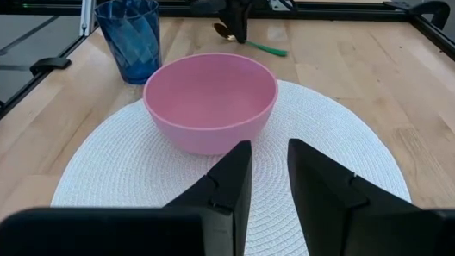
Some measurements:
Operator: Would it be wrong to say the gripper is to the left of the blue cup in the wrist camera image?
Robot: yes
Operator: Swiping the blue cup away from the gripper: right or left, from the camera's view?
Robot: left
